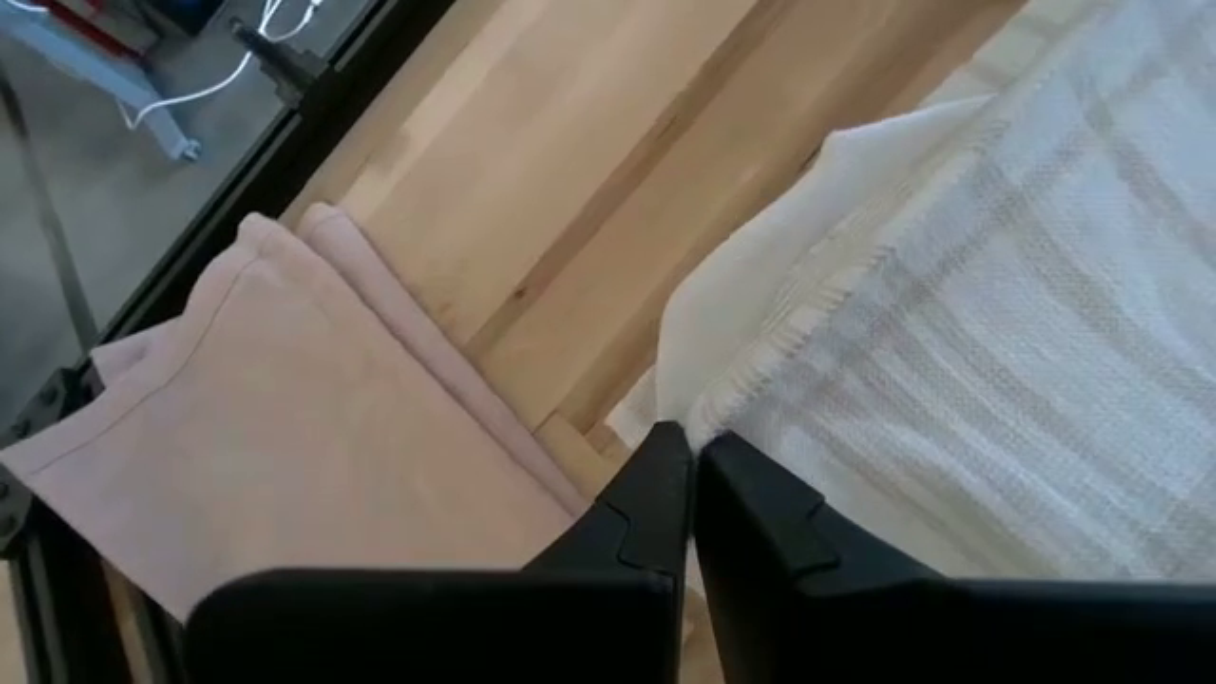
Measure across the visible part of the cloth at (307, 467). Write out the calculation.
Actual size ≈ 12.1 cm
Opposite edges: (165, 606), (417, 361)
Size in pixels = √((417 - 165)² + (606 - 361)²) = 351 px
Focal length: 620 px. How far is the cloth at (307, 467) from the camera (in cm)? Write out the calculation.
Distance = focal length × actual size / size in pixels = 620 × 12.1 / 351 = 21.4 cm
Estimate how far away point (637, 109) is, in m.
0.21
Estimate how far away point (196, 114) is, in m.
1.92
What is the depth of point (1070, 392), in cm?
12.4
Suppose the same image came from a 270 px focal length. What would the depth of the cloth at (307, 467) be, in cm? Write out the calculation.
Distance = focal length × actual size / size in pixels = 270 × 12.1 / 351 = 9.3 cm
